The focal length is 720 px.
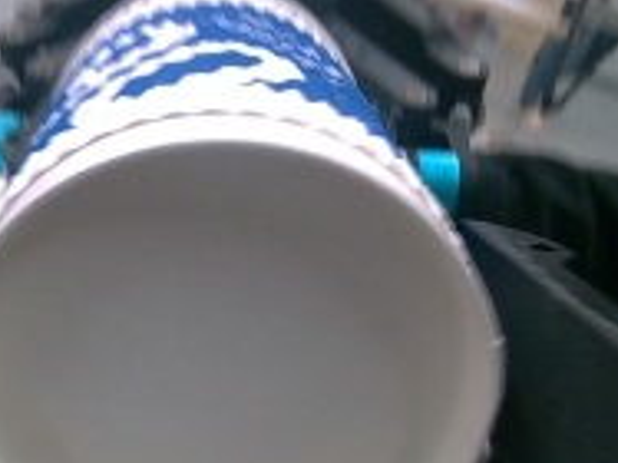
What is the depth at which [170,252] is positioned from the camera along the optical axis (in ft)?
0.23

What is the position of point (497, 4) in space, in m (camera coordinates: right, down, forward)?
(0.628, -0.780, 2.699)

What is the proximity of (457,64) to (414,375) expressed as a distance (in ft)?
0.42

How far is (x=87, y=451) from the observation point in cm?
7.5

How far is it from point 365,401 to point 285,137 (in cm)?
3.0

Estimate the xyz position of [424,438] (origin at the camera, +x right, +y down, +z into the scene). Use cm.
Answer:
(1.2, 2.3, 8.1)

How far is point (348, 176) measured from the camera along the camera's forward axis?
7.1cm

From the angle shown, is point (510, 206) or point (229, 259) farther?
point (510, 206)

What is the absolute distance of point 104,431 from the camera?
0.07 meters

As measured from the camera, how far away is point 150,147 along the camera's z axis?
0.222 feet

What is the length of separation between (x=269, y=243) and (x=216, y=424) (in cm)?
2.1

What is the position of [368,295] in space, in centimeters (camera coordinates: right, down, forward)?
(0.6, 0.7, 7.7)

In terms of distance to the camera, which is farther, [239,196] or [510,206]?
[510,206]

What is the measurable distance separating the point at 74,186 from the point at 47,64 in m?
0.12

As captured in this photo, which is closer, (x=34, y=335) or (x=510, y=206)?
(x=34, y=335)

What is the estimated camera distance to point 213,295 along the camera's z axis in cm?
7.4

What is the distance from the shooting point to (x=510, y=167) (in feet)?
1.30

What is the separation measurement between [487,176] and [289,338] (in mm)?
321

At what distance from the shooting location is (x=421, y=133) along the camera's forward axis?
0.583 feet

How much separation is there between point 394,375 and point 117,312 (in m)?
0.03

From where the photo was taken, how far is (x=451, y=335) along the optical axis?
0.258ft
